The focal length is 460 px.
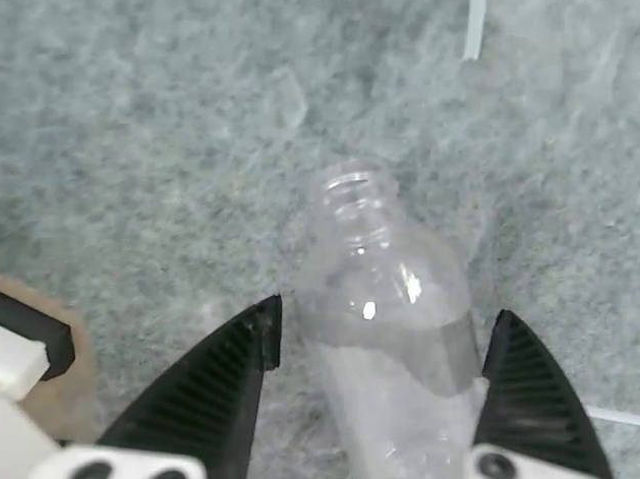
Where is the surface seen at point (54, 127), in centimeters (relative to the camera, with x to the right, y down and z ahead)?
(-7.3, -3.1, 12.8)

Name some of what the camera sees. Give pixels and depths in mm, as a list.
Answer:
- thin white tube (472, 15): 116 mm

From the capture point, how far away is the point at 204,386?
98mm

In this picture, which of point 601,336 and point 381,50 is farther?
point 601,336

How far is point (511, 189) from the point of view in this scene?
0.438 ft

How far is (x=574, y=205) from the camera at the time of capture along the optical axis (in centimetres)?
13.6

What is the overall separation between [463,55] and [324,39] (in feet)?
0.120

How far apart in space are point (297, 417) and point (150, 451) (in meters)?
0.095

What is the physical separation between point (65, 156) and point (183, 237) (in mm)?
39

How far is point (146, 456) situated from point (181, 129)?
3.28 inches

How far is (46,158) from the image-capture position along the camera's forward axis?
0.131 meters

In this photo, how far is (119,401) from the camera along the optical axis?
0.164m

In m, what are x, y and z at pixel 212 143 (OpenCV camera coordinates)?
(-0.030, -0.027, 0.128)

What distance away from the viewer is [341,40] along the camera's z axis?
0.387 feet

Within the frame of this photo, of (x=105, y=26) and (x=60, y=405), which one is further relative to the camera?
(x=60, y=405)

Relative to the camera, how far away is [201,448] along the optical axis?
0.276 feet

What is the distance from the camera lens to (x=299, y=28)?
117 mm
